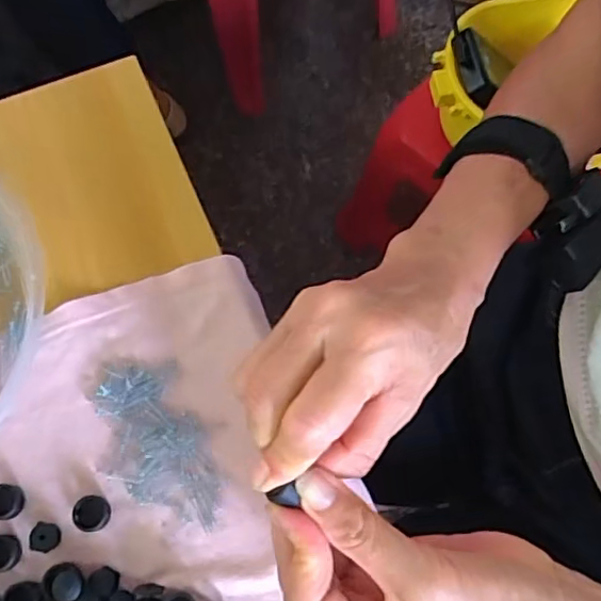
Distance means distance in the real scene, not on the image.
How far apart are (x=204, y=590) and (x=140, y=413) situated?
0.093 meters

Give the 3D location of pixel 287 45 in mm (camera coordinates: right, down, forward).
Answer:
(-25, -471, 1132)

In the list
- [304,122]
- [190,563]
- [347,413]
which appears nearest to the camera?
[347,413]

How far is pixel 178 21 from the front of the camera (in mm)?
1100

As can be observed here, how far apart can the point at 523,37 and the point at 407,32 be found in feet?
1.541

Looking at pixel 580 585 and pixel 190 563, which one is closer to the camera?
pixel 580 585

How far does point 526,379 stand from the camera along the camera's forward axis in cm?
41.7

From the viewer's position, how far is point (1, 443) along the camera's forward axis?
0.305m

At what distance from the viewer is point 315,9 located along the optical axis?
1.088 meters

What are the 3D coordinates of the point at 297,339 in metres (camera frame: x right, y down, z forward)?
(-0.001, 0.015, 0.230)

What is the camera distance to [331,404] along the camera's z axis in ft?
0.714

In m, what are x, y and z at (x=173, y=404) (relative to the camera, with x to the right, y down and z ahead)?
(-0.067, 0.055, 0.314)

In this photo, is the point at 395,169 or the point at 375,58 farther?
the point at 375,58

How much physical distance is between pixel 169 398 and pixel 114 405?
2.9 centimetres

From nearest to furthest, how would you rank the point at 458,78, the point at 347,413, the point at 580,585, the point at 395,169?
the point at 347,413 → the point at 580,585 → the point at 458,78 → the point at 395,169

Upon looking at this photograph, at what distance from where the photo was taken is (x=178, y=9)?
3.551ft

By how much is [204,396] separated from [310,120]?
2.601 feet

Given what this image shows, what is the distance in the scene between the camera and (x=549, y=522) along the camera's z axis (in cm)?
40.5

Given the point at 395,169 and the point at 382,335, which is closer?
the point at 382,335

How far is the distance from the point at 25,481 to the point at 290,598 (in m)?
0.154

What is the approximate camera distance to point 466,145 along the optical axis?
330 mm

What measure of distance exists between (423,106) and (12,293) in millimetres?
537

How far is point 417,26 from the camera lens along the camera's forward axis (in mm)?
1082
